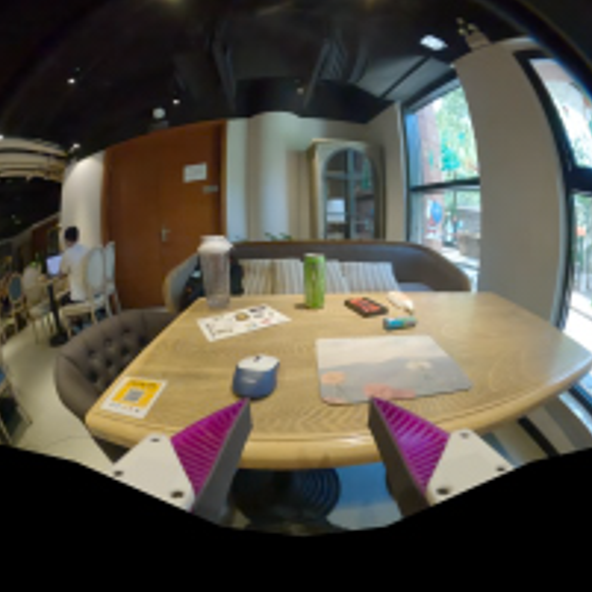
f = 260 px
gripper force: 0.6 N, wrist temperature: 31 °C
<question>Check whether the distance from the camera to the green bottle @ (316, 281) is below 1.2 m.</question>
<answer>yes</answer>
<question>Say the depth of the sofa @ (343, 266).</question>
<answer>1.680 m</answer>
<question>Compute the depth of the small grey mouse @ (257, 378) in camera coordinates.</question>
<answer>0.360 m</answer>
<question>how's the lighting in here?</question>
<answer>daylight from the windows, dark ceiling</answer>
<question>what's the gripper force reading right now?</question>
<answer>the gripper force is 0.6 N.</answer>
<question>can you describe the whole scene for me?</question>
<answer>a wooden table holds a computer mouse, a mouse pad, a green can, a clear bottle, a sticker sheet and a few small items, with two purple-lined gripper fingers in front. behind it is a curved sofa with striped cushions, plus a brown door and a cabinet against the wall. someone in a white top sits off to the left, and big windows are on the right.</answer>
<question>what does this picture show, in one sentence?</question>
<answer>it's a wide fisheye view of a gripper in front of a wooden table with assorted small items in a cafe-like room.</answer>
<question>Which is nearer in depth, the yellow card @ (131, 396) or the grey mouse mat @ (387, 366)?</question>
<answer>the yellow card</answer>
